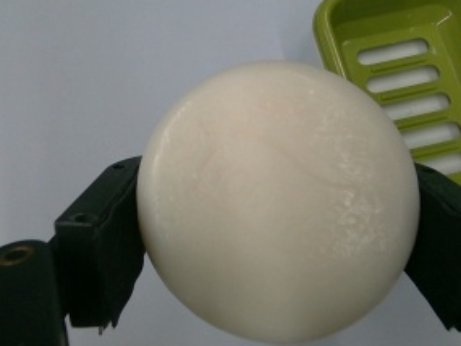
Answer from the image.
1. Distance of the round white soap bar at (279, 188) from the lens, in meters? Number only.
0.071
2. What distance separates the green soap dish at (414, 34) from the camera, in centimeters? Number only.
20.0
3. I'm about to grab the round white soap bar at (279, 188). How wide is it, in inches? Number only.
2.3
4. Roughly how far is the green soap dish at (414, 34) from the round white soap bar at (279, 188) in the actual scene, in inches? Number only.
6.9
